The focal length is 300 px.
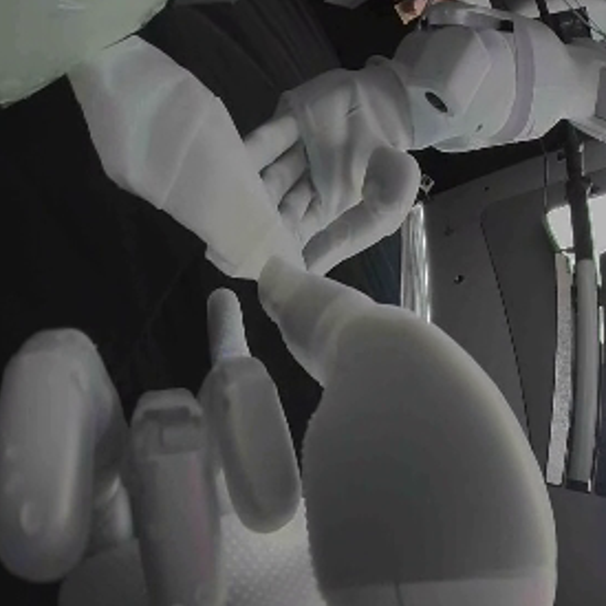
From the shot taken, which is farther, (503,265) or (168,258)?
(503,265)

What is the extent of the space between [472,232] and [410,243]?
24.02 inches

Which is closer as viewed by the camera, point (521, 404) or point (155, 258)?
point (155, 258)

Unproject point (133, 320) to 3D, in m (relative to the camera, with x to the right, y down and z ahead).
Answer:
(-0.346, 0.019, 0.547)

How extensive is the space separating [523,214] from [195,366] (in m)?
2.593

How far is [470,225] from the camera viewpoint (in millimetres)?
2389

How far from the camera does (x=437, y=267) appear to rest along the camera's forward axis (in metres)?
2.381

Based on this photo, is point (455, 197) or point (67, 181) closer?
point (67, 181)

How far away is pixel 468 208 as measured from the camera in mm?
2539

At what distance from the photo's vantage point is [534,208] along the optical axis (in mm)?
1994

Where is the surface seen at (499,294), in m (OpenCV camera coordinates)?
(1.376, -0.093, 1.830)

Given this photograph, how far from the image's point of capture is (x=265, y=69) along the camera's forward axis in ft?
4.152

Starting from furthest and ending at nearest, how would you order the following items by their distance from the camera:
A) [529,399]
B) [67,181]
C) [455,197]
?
[455,197] → [529,399] → [67,181]

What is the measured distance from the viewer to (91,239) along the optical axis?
49.4 cm

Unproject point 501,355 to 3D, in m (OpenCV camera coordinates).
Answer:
(1.230, 0.223, 1.581)

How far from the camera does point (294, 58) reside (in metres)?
1.599

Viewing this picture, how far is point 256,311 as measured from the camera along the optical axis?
2.817ft

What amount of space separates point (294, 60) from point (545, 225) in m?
2.011

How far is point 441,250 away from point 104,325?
257.6cm

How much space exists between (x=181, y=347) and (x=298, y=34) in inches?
78.28

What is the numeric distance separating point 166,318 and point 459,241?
2463mm

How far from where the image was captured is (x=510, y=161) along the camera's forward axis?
2.444 m

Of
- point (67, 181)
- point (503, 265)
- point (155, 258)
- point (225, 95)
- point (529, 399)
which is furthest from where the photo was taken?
point (503, 265)
